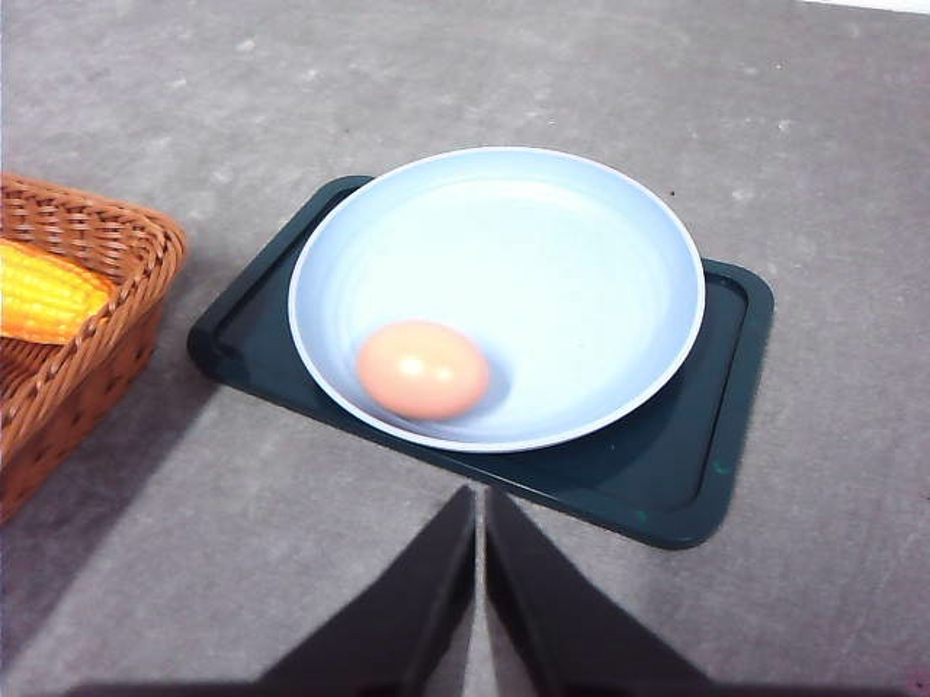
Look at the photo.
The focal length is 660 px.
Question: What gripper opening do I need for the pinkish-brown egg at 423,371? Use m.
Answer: Just about 0.056 m.

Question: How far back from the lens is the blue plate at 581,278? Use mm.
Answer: Looks like 346 mm.

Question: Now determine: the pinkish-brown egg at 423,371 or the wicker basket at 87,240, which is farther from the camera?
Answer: The wicker basket is farther.

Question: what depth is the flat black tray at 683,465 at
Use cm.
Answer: Its depth is about 28.0 cm.

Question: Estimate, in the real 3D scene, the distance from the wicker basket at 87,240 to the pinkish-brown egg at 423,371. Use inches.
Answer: Somewhere around 7.4 in.

